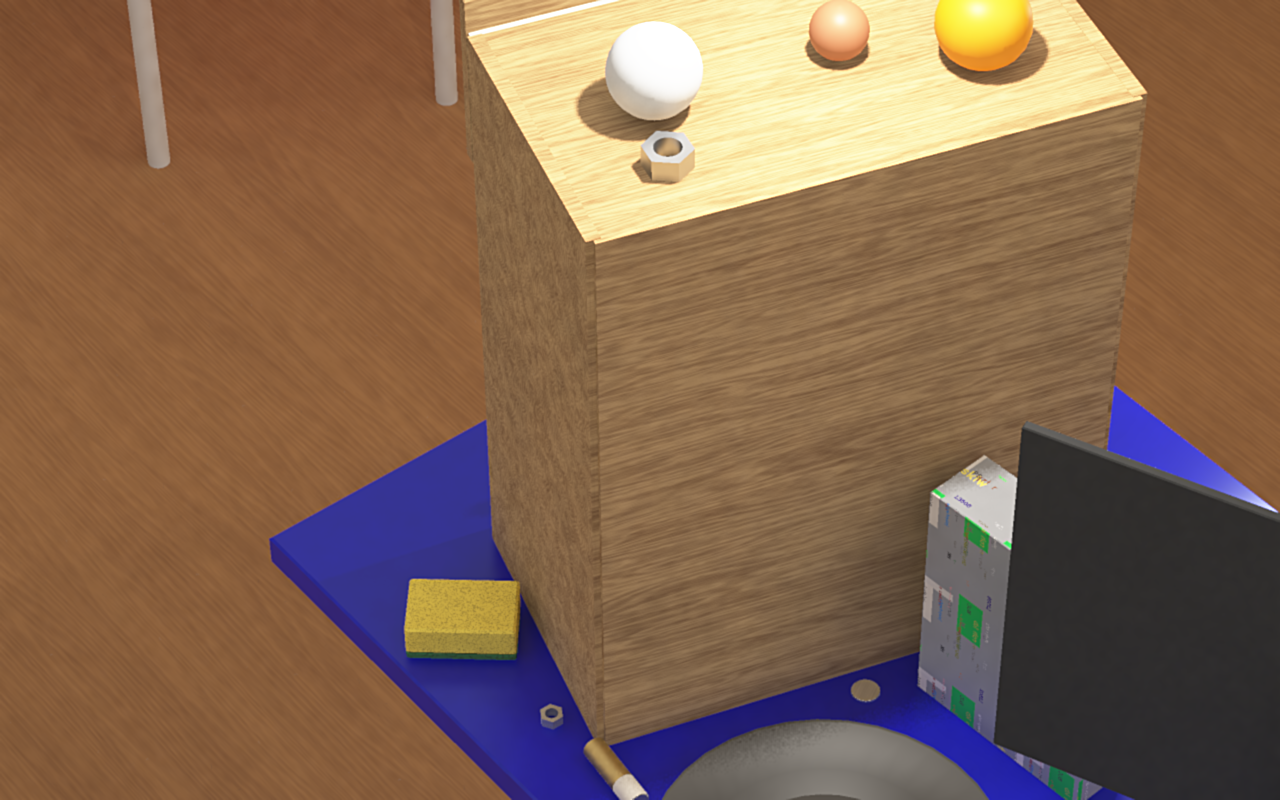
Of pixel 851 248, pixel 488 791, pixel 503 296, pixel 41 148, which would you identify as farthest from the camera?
pixel 41 148

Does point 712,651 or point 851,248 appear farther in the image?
point 712,651

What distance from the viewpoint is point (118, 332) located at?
14.771ft

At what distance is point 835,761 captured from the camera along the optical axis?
2799mm

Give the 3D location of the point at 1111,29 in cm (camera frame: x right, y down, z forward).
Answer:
(62.0, -48.7, 490.9)

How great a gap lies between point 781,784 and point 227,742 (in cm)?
136.4

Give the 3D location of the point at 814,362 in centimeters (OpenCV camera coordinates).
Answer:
(12.3, -2.6, 263.0)

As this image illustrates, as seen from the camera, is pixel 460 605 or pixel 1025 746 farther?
pixel 460 605

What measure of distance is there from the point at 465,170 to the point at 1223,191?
0.952m

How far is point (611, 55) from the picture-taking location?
2537 mm

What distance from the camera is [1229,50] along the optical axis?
487.6 centimetres

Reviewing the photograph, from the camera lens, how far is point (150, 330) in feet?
14.778

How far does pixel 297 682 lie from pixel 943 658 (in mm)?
1416

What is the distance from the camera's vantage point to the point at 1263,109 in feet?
15.712

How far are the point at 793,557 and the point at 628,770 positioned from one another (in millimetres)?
209

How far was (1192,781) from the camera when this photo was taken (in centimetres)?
263.1

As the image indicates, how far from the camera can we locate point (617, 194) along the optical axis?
2.509 m
